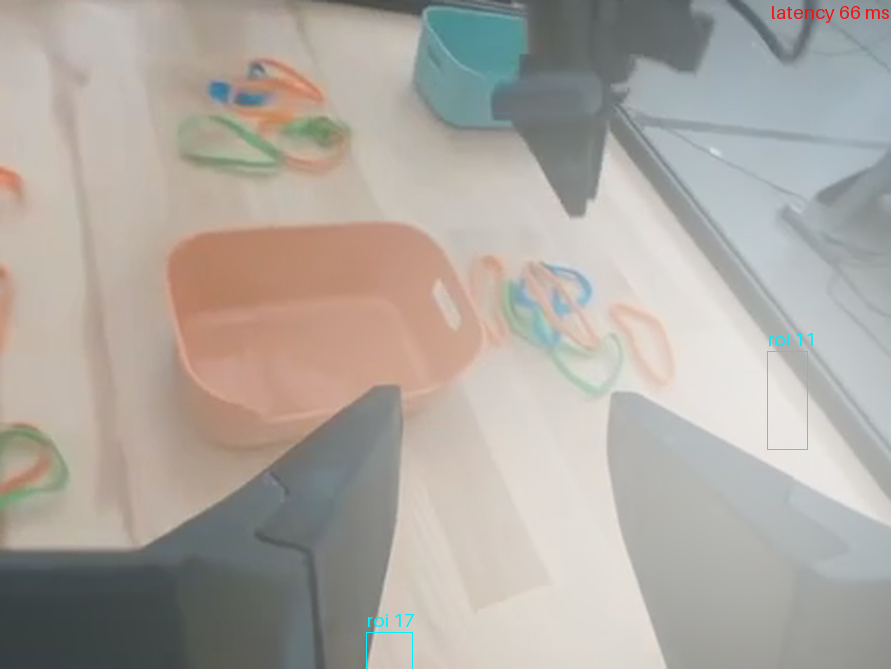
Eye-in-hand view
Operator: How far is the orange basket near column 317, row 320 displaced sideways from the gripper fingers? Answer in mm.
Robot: left: 88
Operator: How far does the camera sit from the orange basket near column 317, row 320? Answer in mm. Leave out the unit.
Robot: 399
